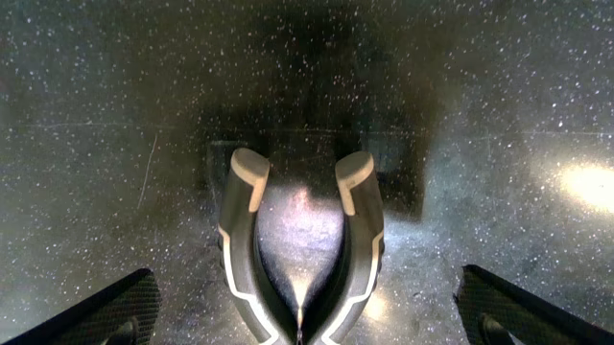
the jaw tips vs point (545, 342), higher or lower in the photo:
higher
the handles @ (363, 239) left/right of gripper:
right
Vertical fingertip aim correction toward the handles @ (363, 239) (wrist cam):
up
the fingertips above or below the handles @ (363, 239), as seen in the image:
below
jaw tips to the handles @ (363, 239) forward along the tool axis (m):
0.011
